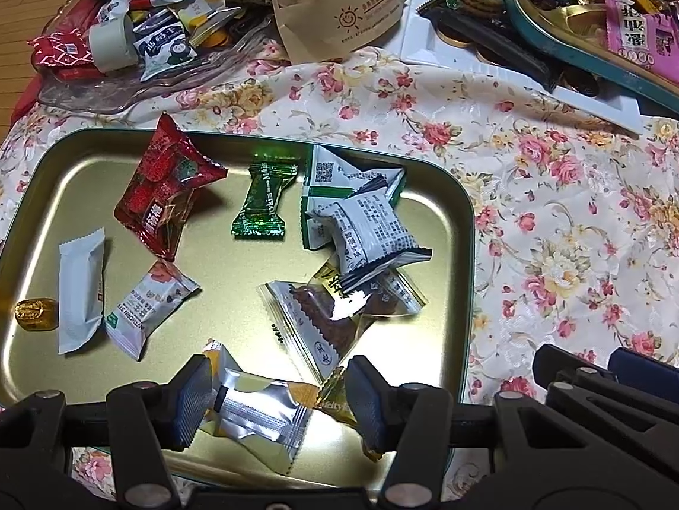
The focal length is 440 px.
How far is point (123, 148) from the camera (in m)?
0.310
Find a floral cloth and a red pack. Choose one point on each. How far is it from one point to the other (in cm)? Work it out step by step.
Floral cloth: pixel (609, 240), depth ≈ 25.7 cm
Red pack: pixel (155, 205), depth ≈ 26.3 cm
Offset in the image plane ≈ 31.7 cm
Depth offset = 26.3 − 25.7 = 0.6 cm
Total distance = √(offset in the image plane² + depth offset²) = √(31.7² + 0.6²) = 31.7 cm
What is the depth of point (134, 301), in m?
0.263
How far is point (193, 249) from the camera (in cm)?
28.6
